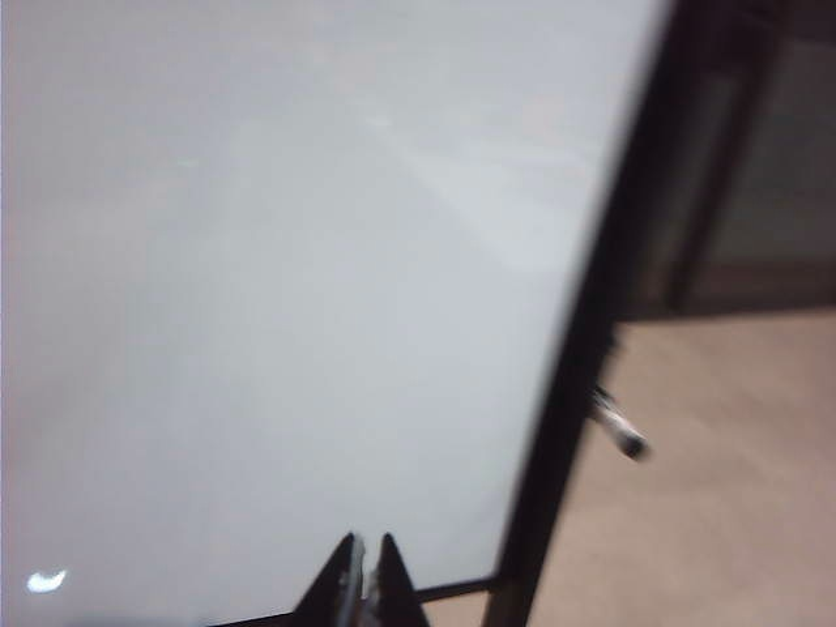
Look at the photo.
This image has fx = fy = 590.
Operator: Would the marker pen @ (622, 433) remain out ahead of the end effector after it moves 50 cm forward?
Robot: No
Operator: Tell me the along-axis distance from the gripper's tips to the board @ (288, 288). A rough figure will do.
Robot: I'd say 22 cm.
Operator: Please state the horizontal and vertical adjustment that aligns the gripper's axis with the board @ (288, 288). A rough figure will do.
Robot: To line the gripper up with the board @ (288, 288) in its own frame, it should move 7 cm to the left and 8 cm down.
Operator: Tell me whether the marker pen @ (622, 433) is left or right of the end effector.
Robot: Right, I think.
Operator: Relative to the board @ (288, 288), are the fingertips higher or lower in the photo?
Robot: In the photo, the fingertips appear lower than the board @ (288, 288).
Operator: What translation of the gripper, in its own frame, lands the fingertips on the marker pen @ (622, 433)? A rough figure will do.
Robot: Go 14 cm to the right, 20 cm down and 24 cm forward.
